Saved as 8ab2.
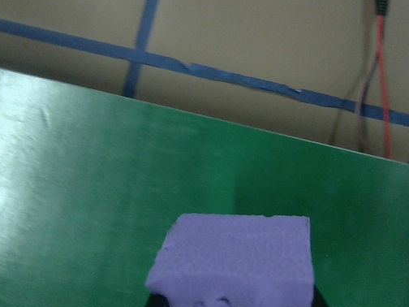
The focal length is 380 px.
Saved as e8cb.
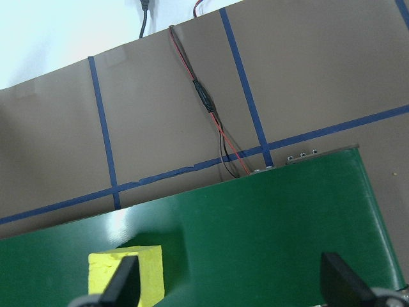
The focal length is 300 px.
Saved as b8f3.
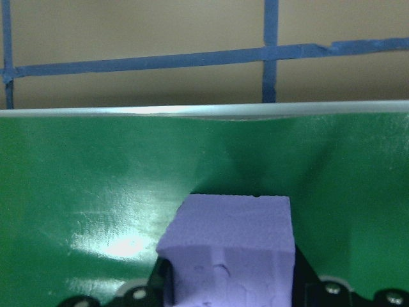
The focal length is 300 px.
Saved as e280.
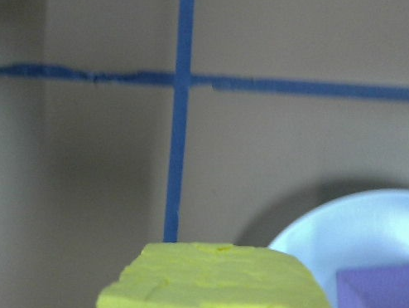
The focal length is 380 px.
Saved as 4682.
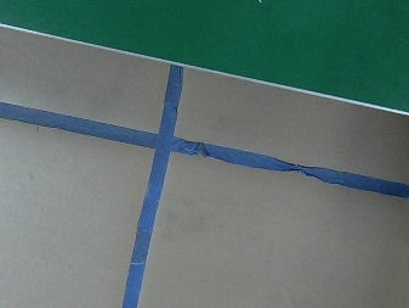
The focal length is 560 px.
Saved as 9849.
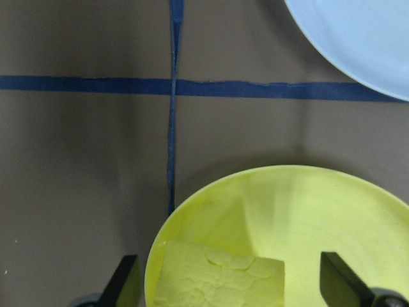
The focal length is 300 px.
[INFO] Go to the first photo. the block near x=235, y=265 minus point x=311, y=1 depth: -0.168 m
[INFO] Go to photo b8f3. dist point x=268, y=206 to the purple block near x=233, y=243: 0.035 m
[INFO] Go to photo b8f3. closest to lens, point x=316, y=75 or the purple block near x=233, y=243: the purple block near x=233, y=243
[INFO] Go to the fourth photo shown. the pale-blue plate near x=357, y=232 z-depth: 0.269 m
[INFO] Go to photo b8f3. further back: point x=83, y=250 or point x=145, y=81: point x=145, y=81
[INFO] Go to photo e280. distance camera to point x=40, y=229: 0.273 m
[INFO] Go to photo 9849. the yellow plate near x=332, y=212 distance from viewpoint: 0.184 m
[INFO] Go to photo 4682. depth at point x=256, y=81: 0.301 m
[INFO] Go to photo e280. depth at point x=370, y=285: 0.255 m
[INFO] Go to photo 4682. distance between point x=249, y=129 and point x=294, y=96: 0.038 m
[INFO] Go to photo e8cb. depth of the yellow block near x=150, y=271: 0.323 m
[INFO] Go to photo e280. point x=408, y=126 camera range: 0.262 m
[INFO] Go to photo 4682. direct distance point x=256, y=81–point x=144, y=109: 0.102 m
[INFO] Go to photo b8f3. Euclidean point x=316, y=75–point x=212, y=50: 0.079 m
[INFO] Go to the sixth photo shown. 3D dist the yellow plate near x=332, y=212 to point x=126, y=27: 0.176 m
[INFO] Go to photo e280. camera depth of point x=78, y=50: 0.266 m
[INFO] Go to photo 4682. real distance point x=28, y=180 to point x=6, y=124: 0.040 m
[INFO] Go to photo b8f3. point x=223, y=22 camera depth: 0.223 m
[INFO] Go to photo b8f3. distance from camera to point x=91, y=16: 0.251 m
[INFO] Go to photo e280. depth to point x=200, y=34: 0.263 m
